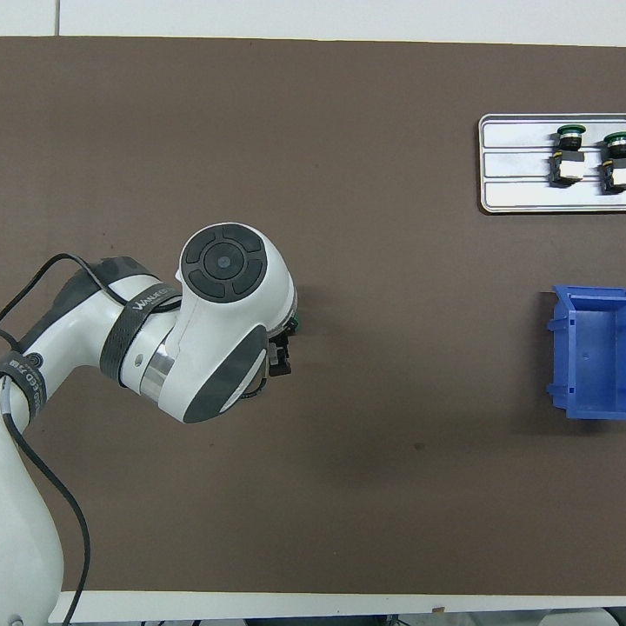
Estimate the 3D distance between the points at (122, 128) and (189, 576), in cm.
64.6
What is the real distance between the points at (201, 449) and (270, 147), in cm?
44.8
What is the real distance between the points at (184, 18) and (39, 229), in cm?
37.9
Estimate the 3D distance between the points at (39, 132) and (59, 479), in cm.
50.0
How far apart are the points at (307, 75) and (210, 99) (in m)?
0.147
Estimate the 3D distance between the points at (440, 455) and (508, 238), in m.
0.326
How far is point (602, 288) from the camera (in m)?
0.830
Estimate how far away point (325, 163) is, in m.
0.876
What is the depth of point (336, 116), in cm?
88.1
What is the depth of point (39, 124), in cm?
87.6
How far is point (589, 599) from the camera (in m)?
0.821
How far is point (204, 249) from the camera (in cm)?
48.0
